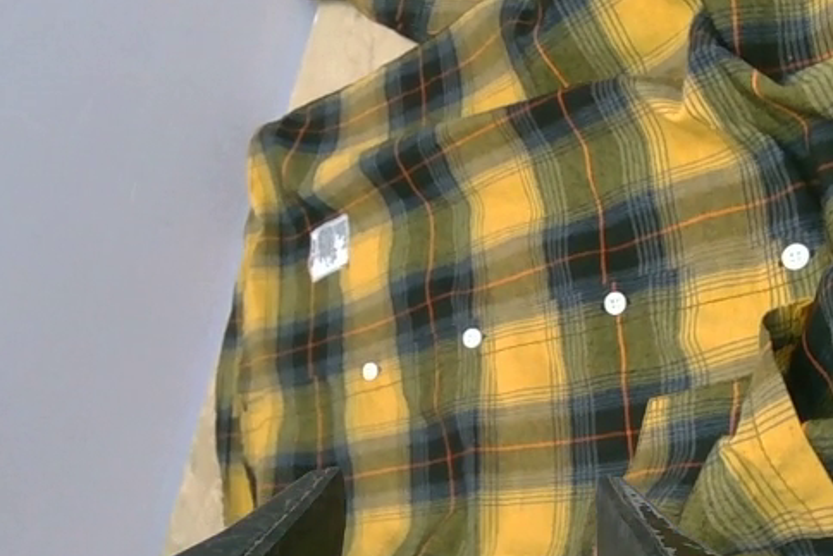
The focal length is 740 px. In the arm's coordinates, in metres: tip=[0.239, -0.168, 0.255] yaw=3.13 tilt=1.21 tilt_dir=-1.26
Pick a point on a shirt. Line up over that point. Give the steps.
Shirt: at (661, 276)
Going straight down, the gripper lands at: (785, 521)
Offset right in the picture ≈ -0.076 m
Offset up in the picture ≈ 0.134 m
Picture right, in the arm's axes = (cos(yaw), sin(yaw)) = (cos(3.13), sin(3.13)) = (-1.000, 0.012)
Picture up, in the arm's axes = (-sin(yaw), cos(yaw)) = (-0.012, -1.000)
Move = offset right × picture right + offset up × picture up = -0.076 × (-1.000, 0.012) + 0.134 × (-0.012, -1.000) = (0.074, -0.135) m
Target = tip + move = (0.239, -0.168) + (0.074, -0.135) = (0.313, -0.303) m
Distance to move = √(0.074² + (-0.135)²) = 0.154 m
Lined up before the move (within 0.02 m)? 0.154 ≥ 0.02, so no
